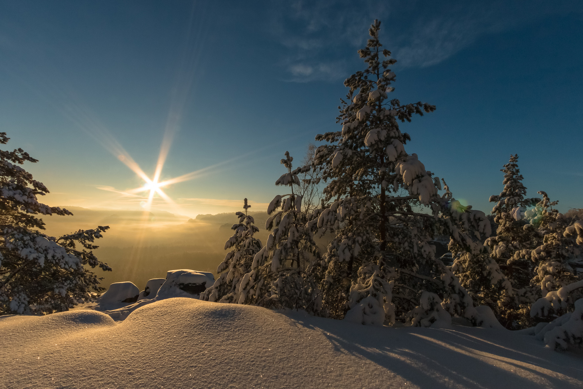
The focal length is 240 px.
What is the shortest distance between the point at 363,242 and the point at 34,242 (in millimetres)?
11810

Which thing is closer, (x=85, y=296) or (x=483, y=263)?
(x=483, y=263)

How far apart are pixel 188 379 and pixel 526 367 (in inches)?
171

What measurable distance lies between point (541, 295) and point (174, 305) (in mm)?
17591

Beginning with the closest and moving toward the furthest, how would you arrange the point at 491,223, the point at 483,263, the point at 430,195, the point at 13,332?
the point at 13,332 < the point at 430,195 < the point at 483,263 < the point at 491,223

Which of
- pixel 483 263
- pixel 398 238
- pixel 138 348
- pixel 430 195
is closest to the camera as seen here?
pixel 138 348

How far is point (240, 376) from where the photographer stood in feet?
8.66

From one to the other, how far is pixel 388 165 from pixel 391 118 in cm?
139

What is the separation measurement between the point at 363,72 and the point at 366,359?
788 centimetres

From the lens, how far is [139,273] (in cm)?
6141

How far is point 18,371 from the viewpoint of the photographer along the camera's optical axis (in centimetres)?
260

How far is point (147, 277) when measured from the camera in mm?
62625

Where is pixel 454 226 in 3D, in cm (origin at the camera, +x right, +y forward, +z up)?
(440, 640, -87)

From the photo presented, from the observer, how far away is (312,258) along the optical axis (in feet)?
25.3

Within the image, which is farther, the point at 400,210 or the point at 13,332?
the point at 400,210

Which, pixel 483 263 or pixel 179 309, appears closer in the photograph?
pixel 179 309

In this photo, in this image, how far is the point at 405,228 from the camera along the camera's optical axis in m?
7.02

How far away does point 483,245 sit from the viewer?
6.38 metres

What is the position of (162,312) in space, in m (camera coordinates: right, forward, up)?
(-2.38, 4.38, -2.18)

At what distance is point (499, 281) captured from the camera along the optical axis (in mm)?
9148

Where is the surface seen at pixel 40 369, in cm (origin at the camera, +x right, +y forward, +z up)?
(-278, 263, -194)

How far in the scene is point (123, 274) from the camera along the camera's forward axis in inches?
2266

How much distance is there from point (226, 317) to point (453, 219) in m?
5.95
